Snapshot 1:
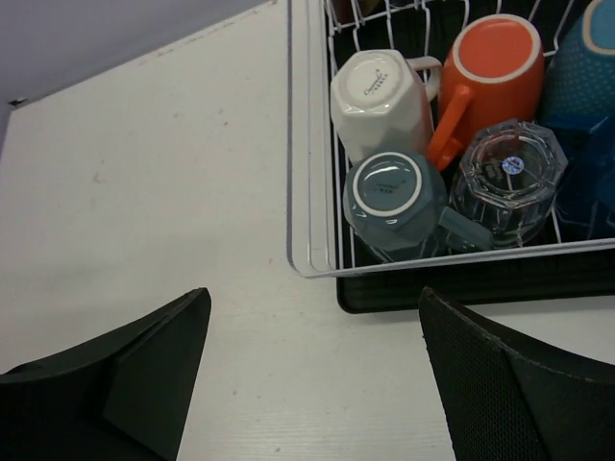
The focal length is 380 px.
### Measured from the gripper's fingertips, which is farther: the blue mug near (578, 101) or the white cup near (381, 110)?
The blue mug

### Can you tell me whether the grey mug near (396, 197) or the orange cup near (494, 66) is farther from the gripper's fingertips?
The orange cup

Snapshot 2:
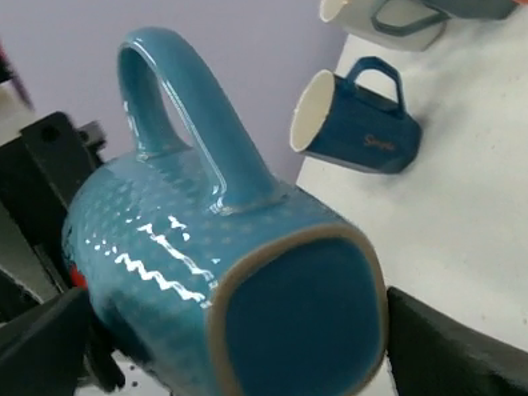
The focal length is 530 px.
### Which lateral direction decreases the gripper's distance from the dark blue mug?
Right

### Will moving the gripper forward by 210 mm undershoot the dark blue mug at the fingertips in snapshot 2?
Yes

